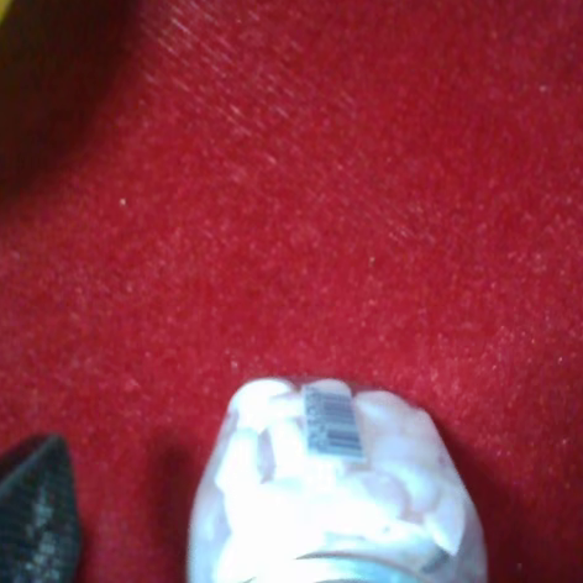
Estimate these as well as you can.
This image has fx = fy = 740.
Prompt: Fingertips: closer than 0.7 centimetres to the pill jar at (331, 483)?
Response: No.

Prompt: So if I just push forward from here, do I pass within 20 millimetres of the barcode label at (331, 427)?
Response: Yes.

